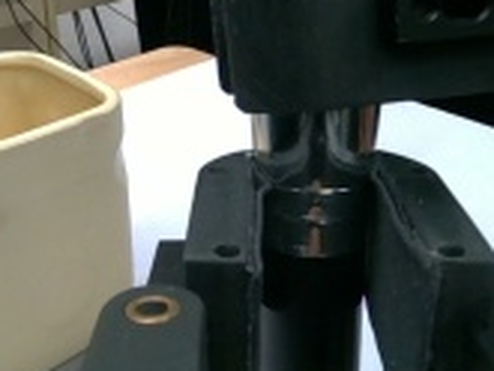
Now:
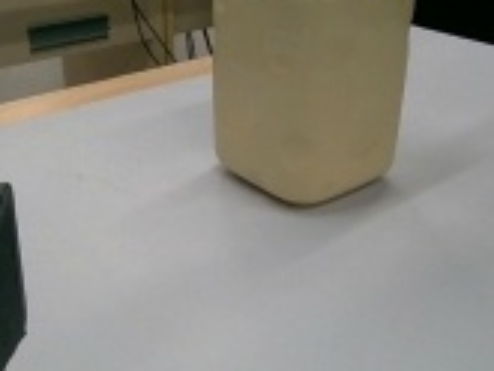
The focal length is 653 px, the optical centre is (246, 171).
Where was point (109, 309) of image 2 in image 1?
out of view
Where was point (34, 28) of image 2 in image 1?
out of view
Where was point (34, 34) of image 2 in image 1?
out of view
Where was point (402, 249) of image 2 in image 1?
out of view
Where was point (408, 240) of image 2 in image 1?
out of view
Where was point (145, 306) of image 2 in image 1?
out of view
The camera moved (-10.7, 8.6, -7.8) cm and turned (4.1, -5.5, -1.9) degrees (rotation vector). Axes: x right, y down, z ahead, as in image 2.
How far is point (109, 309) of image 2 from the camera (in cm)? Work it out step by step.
In image 1: out of view, so can't triangulate
Estimated depth ≈ 26.0 cm
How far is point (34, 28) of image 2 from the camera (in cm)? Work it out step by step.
In image 1: out of view, so can't triangulate
Estimated depth ≈ 149.9 cm
